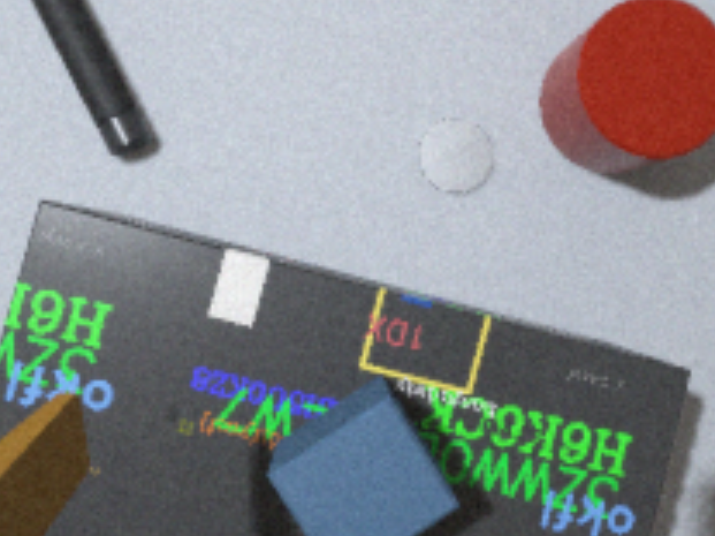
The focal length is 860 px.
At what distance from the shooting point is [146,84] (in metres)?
0.268

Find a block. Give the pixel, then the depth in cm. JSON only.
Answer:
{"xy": [360, 478], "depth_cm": 17.0}

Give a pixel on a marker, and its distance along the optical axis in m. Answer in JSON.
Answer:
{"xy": [60, 12], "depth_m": 0.254}

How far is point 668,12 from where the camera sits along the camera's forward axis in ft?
0.738

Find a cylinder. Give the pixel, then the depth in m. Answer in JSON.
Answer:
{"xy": [640, 84], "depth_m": 0.225}

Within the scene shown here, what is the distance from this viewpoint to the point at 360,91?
26.9cm

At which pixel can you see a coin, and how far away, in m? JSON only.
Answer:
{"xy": [454, 157], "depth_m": 0.268}

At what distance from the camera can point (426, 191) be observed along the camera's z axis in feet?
0.887

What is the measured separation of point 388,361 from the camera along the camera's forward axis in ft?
0.661
